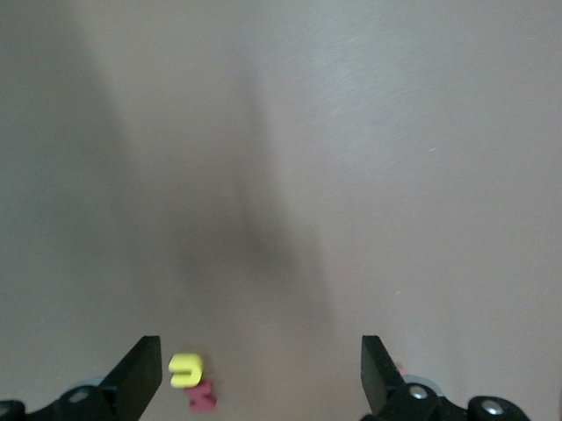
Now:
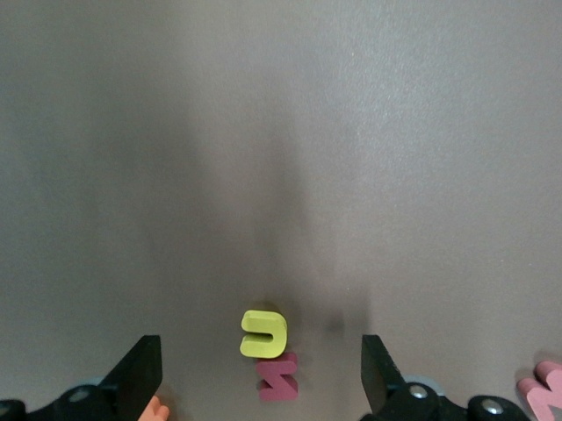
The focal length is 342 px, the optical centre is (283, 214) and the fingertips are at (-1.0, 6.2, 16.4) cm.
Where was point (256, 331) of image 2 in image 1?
[180, 370]
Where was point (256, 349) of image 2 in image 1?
[181, 382]
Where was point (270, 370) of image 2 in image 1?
[193, 394]
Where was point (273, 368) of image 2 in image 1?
[196, 392]
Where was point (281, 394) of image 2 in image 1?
[203, 408]
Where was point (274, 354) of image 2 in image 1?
[194, 384]
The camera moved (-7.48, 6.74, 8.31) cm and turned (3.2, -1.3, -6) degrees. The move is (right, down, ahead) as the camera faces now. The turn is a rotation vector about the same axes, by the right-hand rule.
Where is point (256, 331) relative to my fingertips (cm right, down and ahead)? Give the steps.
Match in image 1: (180, 370)
Lens distortion: small
With the camera's turn undone = (180, 370) rotated by (-3.2, 1.3, 6) degrees = (169, 381)
Disparity in x = 169 - 256 = -87 px
Pixels from centre = 169 - 283 = -114 px
Depth = (focal length * move right - pixels from centre * move ahead) / disparity = (342 * (-7.48) - (-114) * 8.31) / (-87) = (-2558.16 - (-947.34)) / (-87) = -1610.82 / (-87) = 18.5 cm
Right of the camera = (x - centre x) * depth / focal length = (256 - 283) * 18.5 / 342 = -1.5 cm
Down from the camera = (y - centre y) * depth / focal length = (331 - 214) * 18.5 / 342 = 6.3 cm
Offset = (right, down, depth) - fingertips = (-1.5, 6.3, 18.5) - (-1.0, 6.2, 16.4) = (-0.5, 0.1, 2.1) cm
If I closed now, would that point be between the fingertips? no
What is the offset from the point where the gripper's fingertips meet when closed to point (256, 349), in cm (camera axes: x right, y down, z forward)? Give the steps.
Match in image 1: (181, 382)
Lens distortion: small
With the camera's turn undone = (181, 382) rotated by (-3.2, 1.3, 6) degrees = (168, 393)
Disparity in x = 168 - 256 = -88 px
Pixels from centre = 168 - 283 = -115 px
Depth = (focal length * move right - pixels from centre * move ahead) / disparity = (342 * (-7.48) - (-115) * 8.31) / (-88) = (-2558.16 - (-955.65)) / (-88) = -1602.51 / (-88) = 18.2 cm
Right of the camera = (x - centre x) * depth / focal length = (256 - 283) * 18.2 / 342 = -1.4 cm
Down from the camera = (y - centre y) * depth / focal length = (349 - 214) * 18.2 / 342 = 7.2 cm
Offset = (right, down, depth) - fingertips = (-1.4, 7.2, 18.2) - (-1.0, 6.2, 16.4) = (-0.4, 1.0, 1.8) cm
If I closed now, would that point be between the fingertips? no
